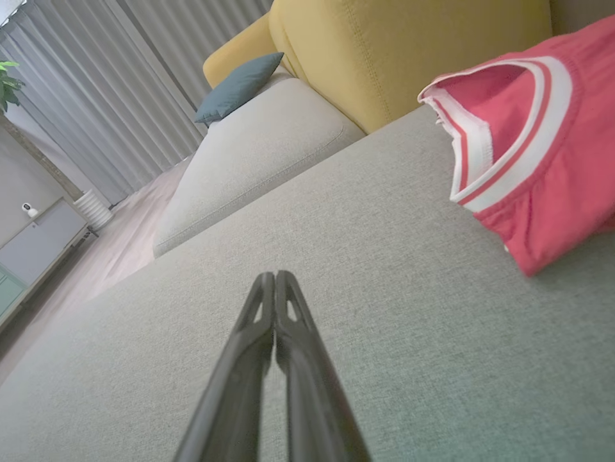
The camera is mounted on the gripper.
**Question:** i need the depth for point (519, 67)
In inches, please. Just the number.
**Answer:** 9.4

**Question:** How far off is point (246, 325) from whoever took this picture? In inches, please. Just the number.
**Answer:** 3.1

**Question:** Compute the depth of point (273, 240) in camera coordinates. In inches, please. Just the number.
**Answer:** 13.2

